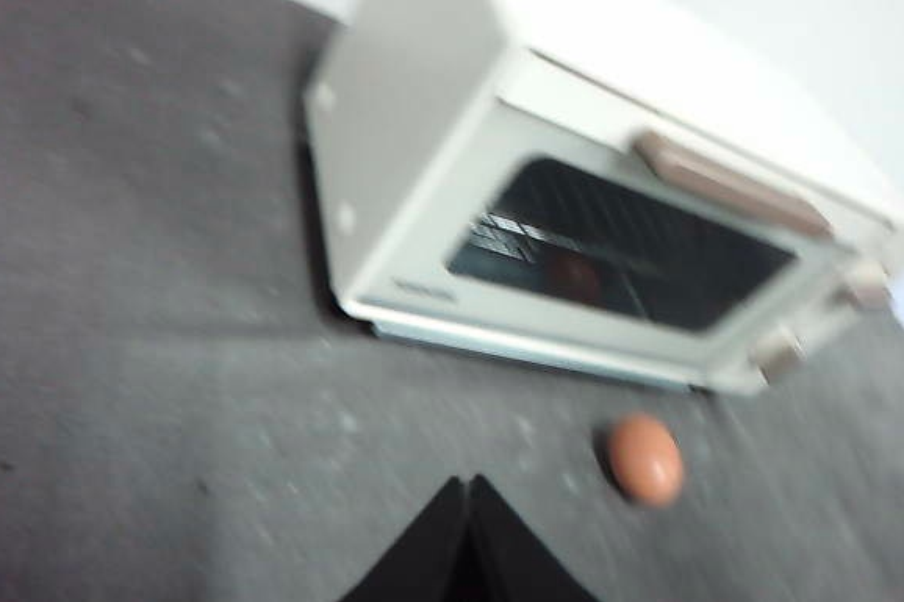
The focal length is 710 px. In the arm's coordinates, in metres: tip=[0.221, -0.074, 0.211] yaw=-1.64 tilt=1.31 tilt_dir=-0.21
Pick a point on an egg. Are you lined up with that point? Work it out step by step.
Egg: at (648, 460)
Where the gripper would land if lowered vertically: below the picture
Offset right in the picture ≈ 0.210 m
Offset up in the picture ≈ 0.220 m
Picture right, in the arm's axes = (cos(yaw), sin(yaw)) = (cos(-1.64), sin(-1.64)) = (-0.069, -0.998)
Picture up, in the arm's axes = (-sin(yaw), cos(yaw)) = (0.998, -0.069)
Move = offset right × picture right + offset up × picture up = 0.210 × (-0.069, -0.998) + 0.220 × (0.998, -0.069) = (0.205, -0.225) m
Goal = tip + move = (0.221, -0.074) + (0.205, -0.225) = (0.426, -0.299) m
Distance to move = √(0.205² + (-0.225)²) = 0.304 m
Lined up (within 0.02 m)? 0.304 ≥ 0.02, so no
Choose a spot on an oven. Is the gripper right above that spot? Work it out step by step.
Oven: at (412, 138)
Where the gripper would land if lowered vertically: below the picture
Offset right in the picture ≈ -0.007 m
Offset up in the picture ≈ 0.246 m
Picture right, in the arm's axes = (cos(yaw), sin(yaw)) = (cos(-1.64), sin(-1.64)) = (-0.069, -0.998)
Picture up, in the arm's axes = (-sin(yaw), cos(yaw)) = (0.998, -0.069)
Move = offset right × picture right + offset up × picture up = -0.007 × (-0.069, -0.998) + 0.246 × (0.998, -0.069) = (0.246, -0.010) m
Goal = tip + move = (0.221, -0.074) + (0.246, -0.010) = (0.467, -0.084) m
Distance to move = √(0.246² + (-0.010)²) = 0.246 m
Lined up (within 0.02 m)? 0.246 ≥ 0.02, so no
